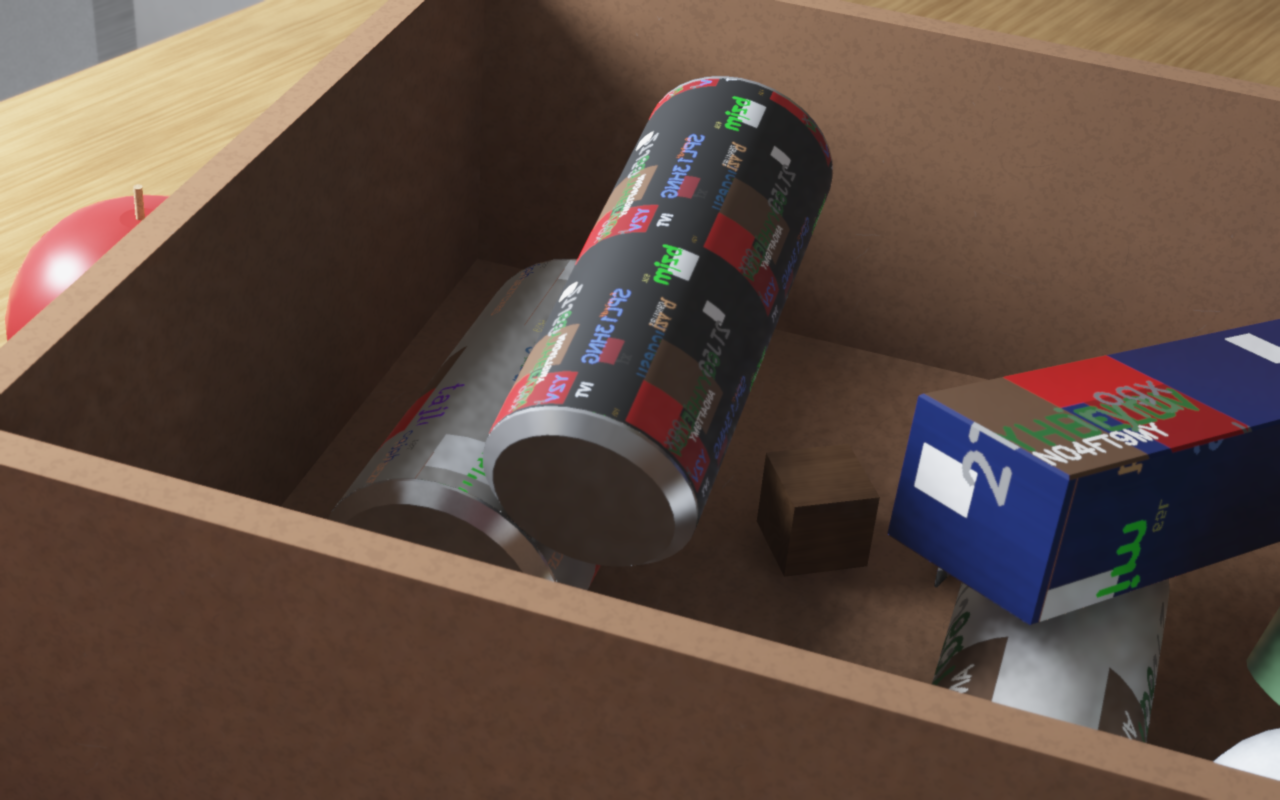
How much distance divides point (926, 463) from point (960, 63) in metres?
0.178

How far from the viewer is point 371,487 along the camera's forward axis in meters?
0.477

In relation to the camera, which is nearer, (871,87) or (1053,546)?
(1053,546)

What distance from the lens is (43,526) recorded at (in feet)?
1.278

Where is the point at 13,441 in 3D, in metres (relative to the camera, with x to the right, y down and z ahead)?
(-0.126, 0.008, 0.390)

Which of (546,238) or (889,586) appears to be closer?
(889,586)

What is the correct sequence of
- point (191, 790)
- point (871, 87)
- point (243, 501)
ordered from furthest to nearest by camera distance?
point (871, 87) > point (191, 790) > point (243, 501)

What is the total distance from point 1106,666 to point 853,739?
129mm

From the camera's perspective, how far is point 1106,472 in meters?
0.432

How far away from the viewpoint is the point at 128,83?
0.778 m

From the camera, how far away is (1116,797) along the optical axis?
1.114 ft

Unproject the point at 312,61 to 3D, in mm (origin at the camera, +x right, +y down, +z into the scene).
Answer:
(-136, -140, 806)

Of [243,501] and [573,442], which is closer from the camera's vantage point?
[243,501]

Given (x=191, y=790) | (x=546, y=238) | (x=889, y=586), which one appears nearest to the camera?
(x=191, y=790)

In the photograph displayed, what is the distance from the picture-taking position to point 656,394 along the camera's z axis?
0.442m

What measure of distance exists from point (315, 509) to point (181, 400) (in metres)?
0.087

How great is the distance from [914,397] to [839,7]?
0.421 feet

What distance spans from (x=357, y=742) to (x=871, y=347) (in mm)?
303

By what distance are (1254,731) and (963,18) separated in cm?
45.8

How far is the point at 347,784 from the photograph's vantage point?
40.3 centimetres

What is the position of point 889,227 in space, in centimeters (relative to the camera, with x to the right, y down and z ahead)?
(8.0, -5.5, 62.5)

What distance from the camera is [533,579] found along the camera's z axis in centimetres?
36.7

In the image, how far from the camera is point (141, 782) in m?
0.425
